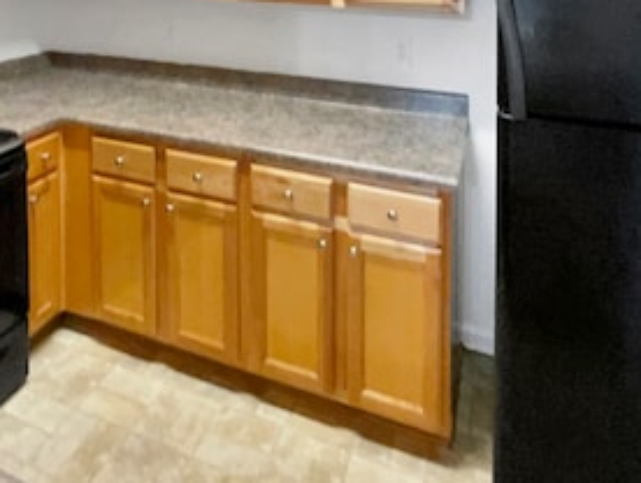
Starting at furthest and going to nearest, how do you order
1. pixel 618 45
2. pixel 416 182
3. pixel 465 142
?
pixel 465 142 → pixel 416 182 → pixel 618 45

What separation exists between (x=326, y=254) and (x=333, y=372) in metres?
0.41

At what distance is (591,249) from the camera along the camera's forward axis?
185cm

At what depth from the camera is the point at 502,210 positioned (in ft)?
6.36

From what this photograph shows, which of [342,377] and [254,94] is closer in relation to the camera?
[342,377]

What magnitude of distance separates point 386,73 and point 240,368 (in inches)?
49.4

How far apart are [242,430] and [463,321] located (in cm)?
102

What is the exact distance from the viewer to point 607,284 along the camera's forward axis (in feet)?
6.07

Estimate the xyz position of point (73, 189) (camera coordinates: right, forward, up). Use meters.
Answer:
(-0.98, 2.81, 0.21)

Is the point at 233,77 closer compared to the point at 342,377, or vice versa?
the point at 342,377

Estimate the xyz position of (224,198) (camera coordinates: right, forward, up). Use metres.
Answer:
(-0.34, 2.55, 0.16)

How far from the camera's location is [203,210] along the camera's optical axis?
2.60 metres

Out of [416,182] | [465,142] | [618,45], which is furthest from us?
[465,142]

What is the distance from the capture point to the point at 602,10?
1699 mm

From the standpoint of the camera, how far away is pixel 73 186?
2810mm

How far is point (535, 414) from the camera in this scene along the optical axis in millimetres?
2003

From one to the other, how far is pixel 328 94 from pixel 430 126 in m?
0.47

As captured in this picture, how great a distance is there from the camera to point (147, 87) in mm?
3183

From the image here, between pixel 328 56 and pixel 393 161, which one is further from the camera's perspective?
pixel 328 56

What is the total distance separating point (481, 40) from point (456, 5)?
0.37 meters

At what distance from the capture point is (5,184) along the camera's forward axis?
7.83 ft

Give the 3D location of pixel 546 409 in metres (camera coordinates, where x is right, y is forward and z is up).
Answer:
(0.56, 1.99, -0.41)

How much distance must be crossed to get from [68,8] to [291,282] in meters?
1.86
